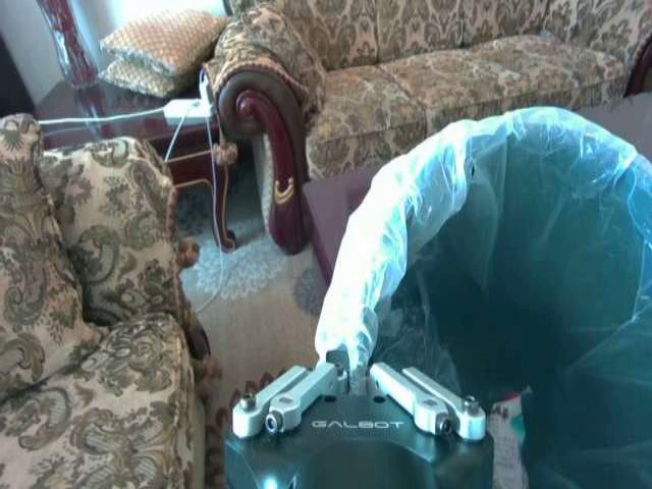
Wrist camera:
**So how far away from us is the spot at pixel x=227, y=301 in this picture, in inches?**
55.8 inches

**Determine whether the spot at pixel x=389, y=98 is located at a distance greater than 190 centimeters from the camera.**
no

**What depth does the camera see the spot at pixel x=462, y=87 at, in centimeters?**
144.9 centimeters

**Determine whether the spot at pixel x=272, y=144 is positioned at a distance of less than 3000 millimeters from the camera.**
yes

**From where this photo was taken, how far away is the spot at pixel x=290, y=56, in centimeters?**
133.0 centimeters

